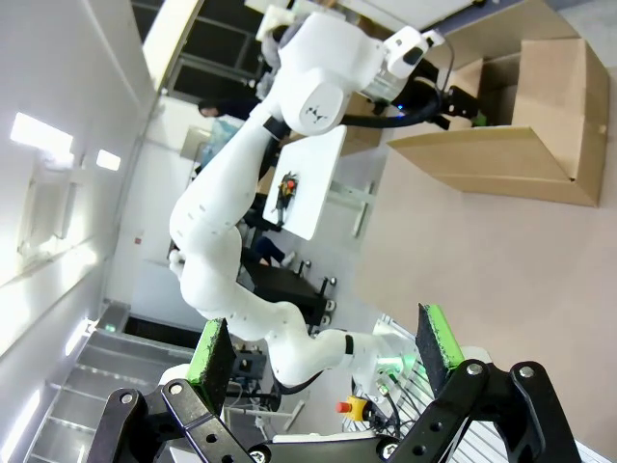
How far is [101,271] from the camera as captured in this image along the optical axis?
15.372ft

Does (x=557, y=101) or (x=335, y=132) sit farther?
(x=335, y=132)

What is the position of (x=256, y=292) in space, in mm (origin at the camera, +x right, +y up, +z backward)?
(-403, -417, -2665)

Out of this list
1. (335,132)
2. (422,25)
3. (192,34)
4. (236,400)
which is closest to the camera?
(335,132)

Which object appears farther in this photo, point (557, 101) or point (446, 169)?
point (446, 169)

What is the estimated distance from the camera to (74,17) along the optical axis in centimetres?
164.3

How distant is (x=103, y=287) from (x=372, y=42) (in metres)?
5.767

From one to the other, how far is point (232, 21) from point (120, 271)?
16.104ft

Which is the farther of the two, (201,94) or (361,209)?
(201,94)

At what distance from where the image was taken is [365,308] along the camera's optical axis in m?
2.459

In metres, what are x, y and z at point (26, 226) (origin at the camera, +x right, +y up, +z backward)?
(-1.997, 0.087, -1.912)

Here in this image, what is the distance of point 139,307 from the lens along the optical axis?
17.918ft

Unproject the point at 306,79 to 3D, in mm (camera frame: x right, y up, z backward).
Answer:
(-5, 222, -457)

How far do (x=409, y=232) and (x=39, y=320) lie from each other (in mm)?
3213

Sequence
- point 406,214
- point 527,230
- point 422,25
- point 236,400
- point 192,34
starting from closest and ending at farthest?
1. point 527,230
2. point 406,214
3. point 422,25
4. point 236,400
5. point 192,34

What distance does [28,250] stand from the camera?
1.999m

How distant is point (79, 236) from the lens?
10.873 feet

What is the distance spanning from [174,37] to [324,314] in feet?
16.065

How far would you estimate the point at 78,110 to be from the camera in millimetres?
2367

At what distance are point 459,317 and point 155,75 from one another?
5674 millimetres

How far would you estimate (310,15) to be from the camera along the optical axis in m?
0.403

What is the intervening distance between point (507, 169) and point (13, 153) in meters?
2.339

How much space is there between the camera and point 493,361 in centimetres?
53.4
